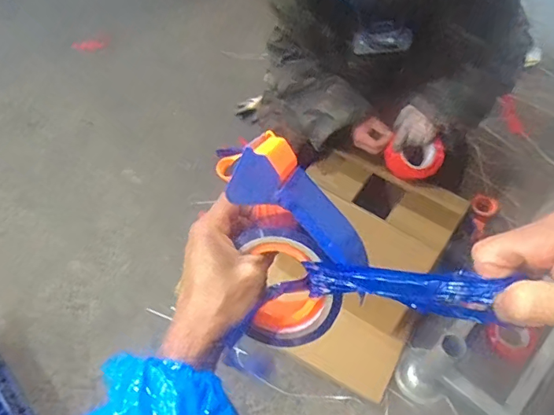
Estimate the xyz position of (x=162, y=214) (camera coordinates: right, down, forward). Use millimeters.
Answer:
(-347, 23, 1464)

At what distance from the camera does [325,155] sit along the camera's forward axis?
1058 mm

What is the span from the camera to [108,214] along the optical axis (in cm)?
146.8

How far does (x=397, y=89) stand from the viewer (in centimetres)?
107.4

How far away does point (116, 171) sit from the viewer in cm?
154.6

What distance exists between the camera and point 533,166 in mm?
1512

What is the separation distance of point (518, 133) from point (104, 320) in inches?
56.53

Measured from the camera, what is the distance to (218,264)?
35.2 cm

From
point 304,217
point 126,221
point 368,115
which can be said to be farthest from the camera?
point 126,221

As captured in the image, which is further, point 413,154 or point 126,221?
point 126,221

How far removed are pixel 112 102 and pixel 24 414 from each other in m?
0.994

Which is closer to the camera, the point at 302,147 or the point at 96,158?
the point at 302,147

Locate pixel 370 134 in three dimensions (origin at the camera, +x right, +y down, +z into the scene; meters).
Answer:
(0.197, -0.156, 1.021)

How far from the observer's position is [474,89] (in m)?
1.040

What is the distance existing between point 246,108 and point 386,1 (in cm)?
74.4

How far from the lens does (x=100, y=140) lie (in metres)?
1.613

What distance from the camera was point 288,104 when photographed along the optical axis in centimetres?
110.7

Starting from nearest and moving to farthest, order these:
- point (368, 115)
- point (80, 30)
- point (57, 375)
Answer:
1. point (368, 115)
2. point (57, 375)
3. point (80, 30)

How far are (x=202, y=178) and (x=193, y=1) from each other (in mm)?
956

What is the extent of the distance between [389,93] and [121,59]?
1.045 m

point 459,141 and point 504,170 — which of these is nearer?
point 459,141

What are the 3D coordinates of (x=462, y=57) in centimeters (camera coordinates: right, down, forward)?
(37.6, -30.4, 98.0)

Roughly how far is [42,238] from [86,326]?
0.326 meters
